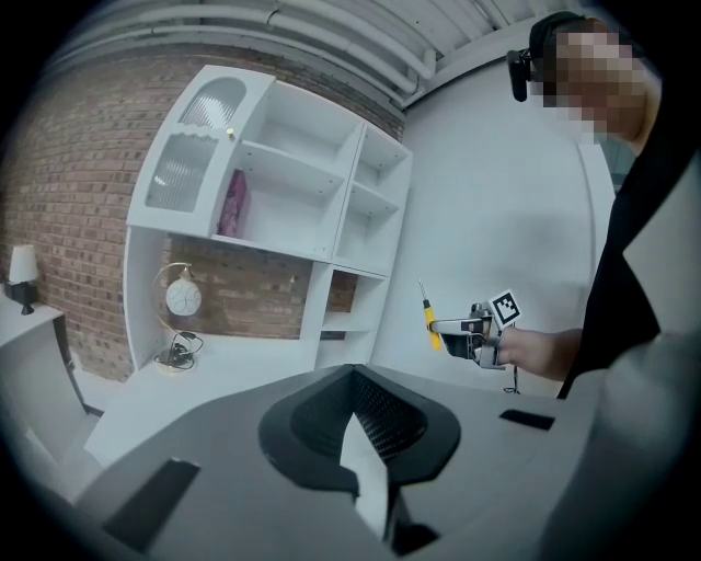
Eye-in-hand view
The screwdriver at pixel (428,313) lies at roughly 34.3 cm from the camera.
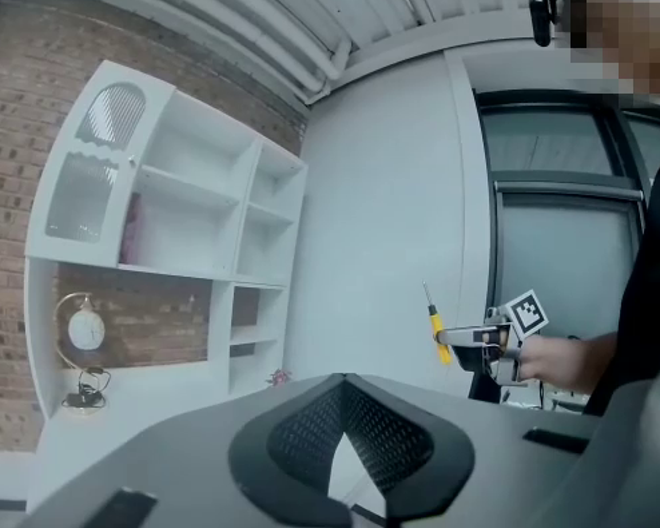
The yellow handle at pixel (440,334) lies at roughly 31.9 cm from the camera.
